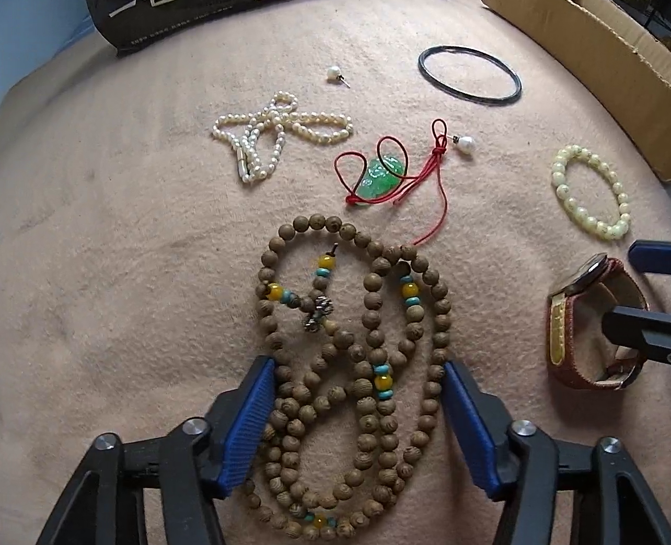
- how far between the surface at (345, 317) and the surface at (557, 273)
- 9.6 centimeters
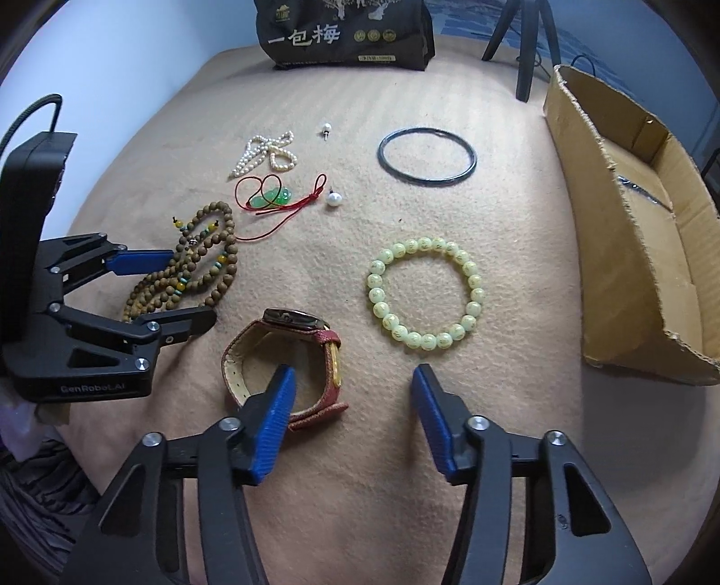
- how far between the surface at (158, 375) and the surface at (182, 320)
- 5.1 centimeters
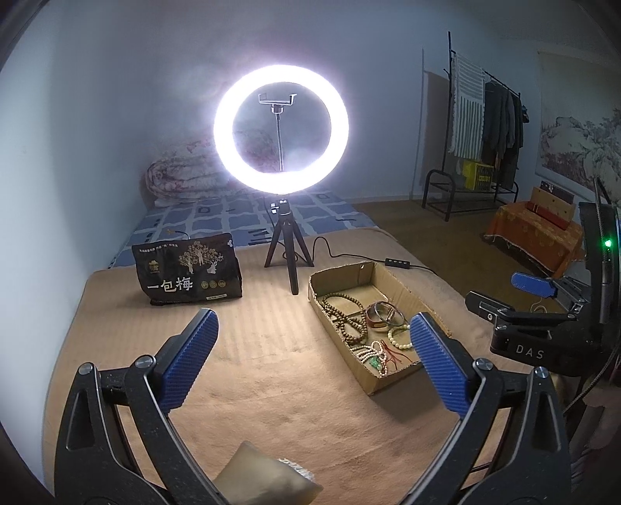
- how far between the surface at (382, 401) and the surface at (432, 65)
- 255.8 centimeters
